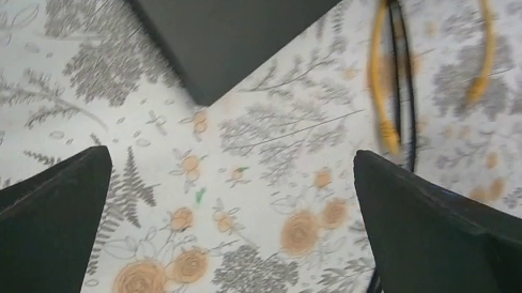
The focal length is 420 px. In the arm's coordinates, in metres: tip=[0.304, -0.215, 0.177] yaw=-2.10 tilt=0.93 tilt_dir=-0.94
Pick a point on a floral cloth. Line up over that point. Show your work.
Floral cloth: at (232, 255)
Where the gripper would land: (119, 122)
Error right in the image: about 0.091 m
Error up in the image: about -0.115 m
Image right, in the arm's axes = (cos(yaw), sin(yaw)) = (cos(-2.10), sin(-2.10)) = (-0.505, -0.863)
Image up, in the arm's axes = (-sin(yaw), cos(yaw)) = (0.863, -0.505)
Move = error right * image right + error up * image up = 0.091 * (-0.505, -0.863) + (-0.115) * (0.863, -0.505) = (-0.145, -0.020) m
Target = tip + move = (0.304, -0.215) + (-0.145, -0.020) = (0.159, -0.235) m
Distance to move = sqrt((-0.145)^2 + (-0.020)^2) = 0.146 m
Lined up already (within 0.02 m)? 0.146 >= 0.02, so no
